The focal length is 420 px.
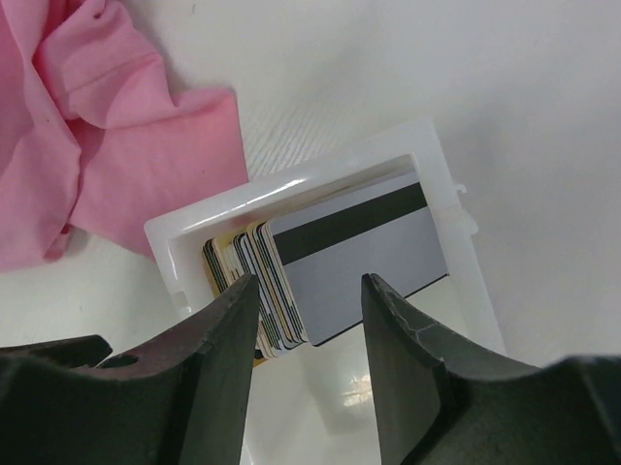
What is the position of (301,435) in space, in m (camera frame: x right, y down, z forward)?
(-0.006, 0.128, 0.262)

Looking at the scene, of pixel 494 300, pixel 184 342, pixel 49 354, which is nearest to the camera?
pixel 184 342

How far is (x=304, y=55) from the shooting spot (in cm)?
22.2

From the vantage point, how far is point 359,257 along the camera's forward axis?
0.578ft

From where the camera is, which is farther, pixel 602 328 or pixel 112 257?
pixel 112 257

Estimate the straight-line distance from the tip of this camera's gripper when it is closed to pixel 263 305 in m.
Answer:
0.03

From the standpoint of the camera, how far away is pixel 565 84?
0.20 metres

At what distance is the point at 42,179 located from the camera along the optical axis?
0.824 ft

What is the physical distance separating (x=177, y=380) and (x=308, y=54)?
0.20 m

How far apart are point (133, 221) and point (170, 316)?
6.5 cm

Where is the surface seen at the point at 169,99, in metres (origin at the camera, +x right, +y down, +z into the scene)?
(-0.074, -0.070, 0.222)

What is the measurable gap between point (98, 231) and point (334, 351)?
16.2cm

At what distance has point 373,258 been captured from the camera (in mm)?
178

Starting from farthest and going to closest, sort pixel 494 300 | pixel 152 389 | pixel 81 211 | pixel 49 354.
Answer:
1. pixel 81 211
2. pixel 494 300
3. pixel 49 354
4. pixel 152 389

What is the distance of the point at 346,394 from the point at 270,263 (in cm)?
12.4

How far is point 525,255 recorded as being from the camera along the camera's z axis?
21.3cm

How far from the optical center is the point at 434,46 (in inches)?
8.12

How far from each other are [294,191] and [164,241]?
0.191 feet

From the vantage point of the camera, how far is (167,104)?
0.22 meters

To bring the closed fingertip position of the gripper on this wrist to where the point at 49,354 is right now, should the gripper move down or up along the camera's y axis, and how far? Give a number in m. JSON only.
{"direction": "down", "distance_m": 0.040}

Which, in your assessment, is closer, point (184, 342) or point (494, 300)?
point (184, 342)

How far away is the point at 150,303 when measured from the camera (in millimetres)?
273

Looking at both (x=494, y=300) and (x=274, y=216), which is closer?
(x=274, y=216)

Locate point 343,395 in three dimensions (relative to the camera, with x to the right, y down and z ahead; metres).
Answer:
(0.020, 0.098, 0.250)

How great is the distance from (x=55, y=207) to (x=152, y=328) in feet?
0.32

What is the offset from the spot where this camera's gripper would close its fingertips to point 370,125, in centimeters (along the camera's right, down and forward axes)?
(3.2, -7.4, 7.1)

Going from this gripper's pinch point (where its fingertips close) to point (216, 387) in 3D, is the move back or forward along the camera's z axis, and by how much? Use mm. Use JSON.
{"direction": "back", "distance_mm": 68}
